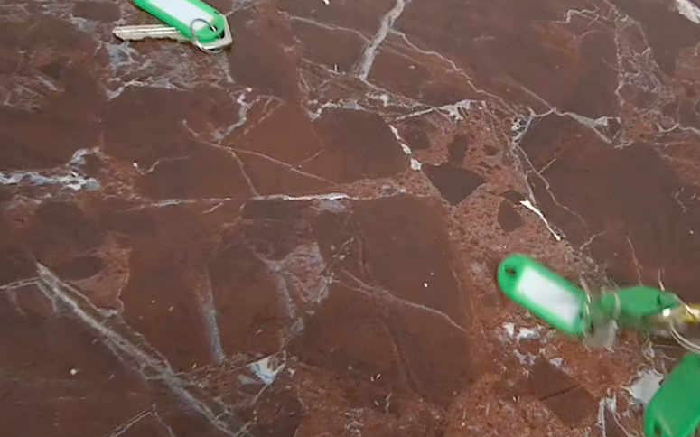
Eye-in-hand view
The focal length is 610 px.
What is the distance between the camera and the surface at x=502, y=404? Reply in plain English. It's 252 mm away.
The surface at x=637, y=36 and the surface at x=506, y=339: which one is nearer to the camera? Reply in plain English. Closer: the surface at x=506, y=339
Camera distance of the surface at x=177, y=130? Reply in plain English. The camera is 289 mm from the surface at x=177, y=130.
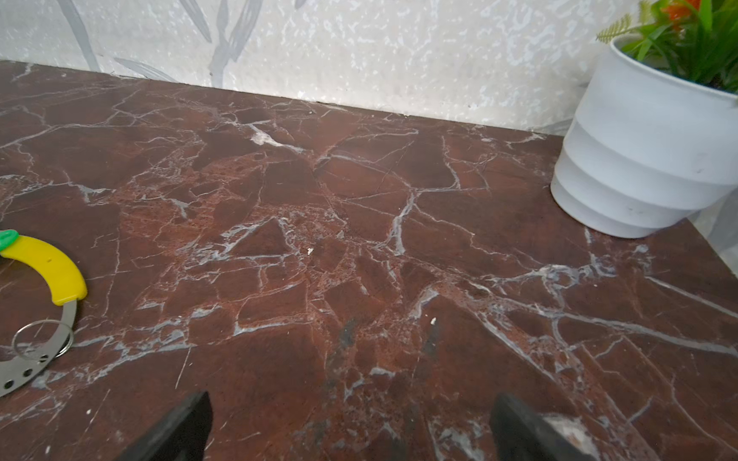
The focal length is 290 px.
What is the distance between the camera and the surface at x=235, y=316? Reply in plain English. It's 179 mm away.
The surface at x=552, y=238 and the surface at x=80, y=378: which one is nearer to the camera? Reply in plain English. Closer: the surface at x=80, y=378
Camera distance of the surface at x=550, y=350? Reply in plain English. The camera is 192 mm from the surface at x=550, y=350.
